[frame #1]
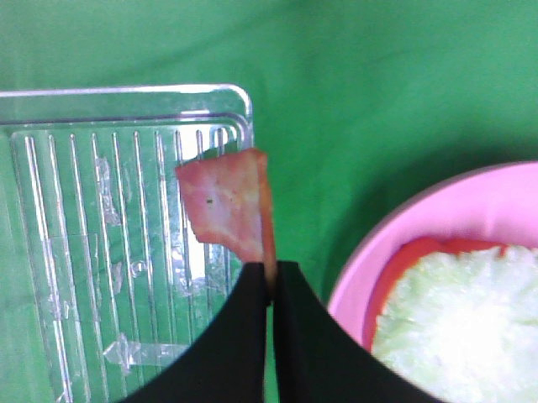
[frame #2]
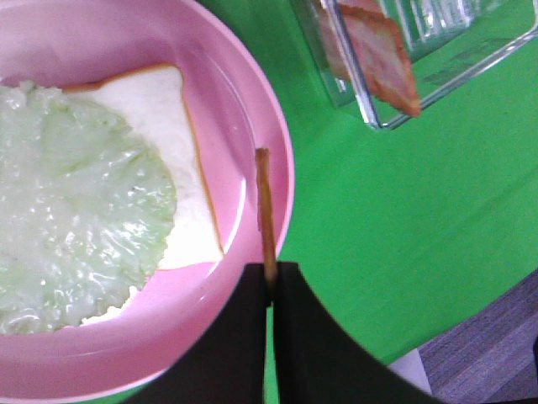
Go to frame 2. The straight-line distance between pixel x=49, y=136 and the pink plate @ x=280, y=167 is 11.2 cm.
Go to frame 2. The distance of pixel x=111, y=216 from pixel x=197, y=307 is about 7.8 cm.
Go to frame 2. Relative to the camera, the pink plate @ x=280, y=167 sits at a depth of 22.6 cm.
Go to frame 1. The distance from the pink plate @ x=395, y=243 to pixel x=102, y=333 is 17.6 cm.
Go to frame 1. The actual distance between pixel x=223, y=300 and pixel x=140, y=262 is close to 5.2 cm.
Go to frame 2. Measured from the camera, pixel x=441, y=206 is 31.8 cm away.
